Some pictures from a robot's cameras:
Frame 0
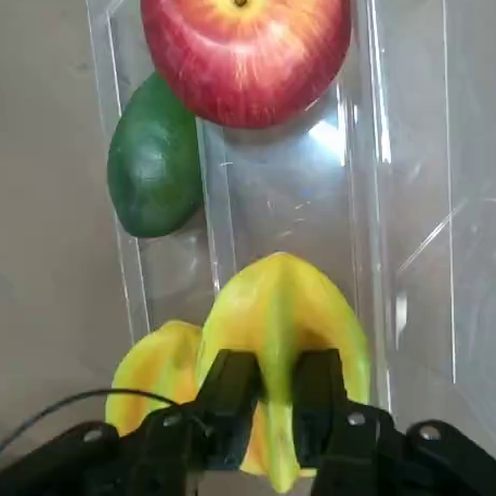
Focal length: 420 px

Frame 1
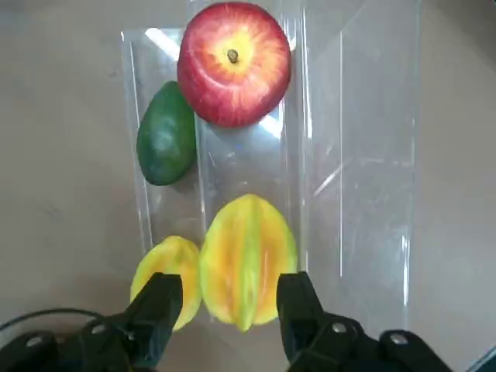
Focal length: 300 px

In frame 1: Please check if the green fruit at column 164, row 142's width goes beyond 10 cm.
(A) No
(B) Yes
(A) No
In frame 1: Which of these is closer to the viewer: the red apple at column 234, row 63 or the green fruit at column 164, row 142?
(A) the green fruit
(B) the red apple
(B) the red apple
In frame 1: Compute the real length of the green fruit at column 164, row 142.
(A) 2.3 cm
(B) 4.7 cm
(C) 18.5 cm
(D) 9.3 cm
(D) 9.3 cm
